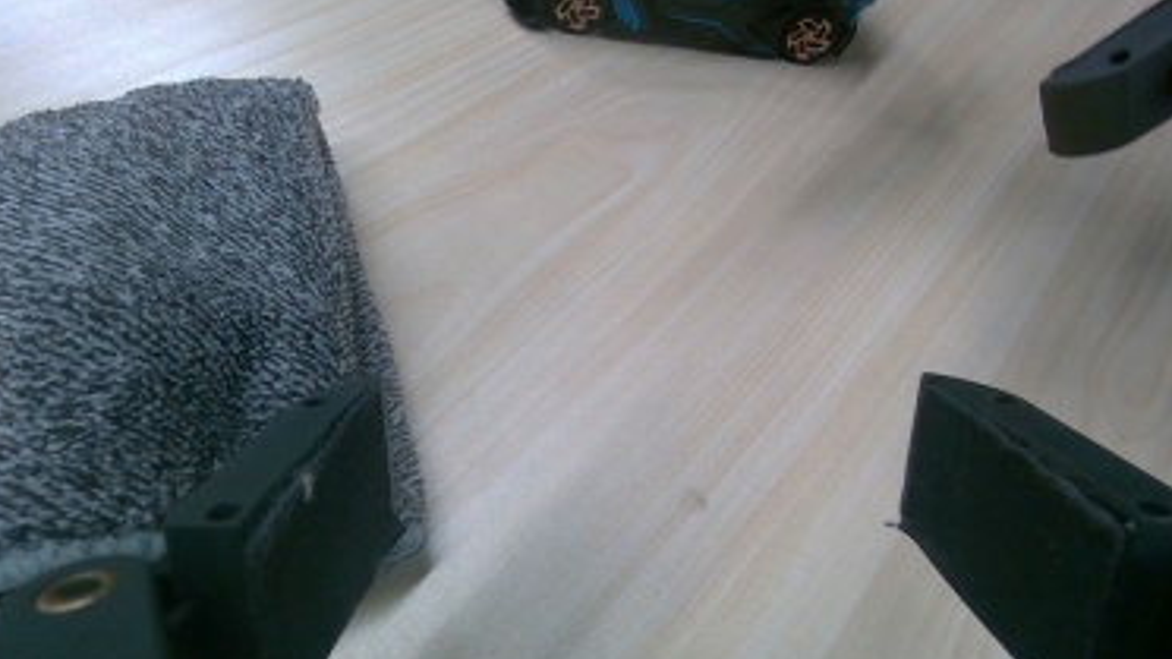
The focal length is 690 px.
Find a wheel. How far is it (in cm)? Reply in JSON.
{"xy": [817, 36], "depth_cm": 25.9}
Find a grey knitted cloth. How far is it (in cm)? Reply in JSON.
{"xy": [143, 304], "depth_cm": 12.2}
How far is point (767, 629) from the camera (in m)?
0.149
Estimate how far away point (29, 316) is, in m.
0.115
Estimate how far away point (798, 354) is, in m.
0.190
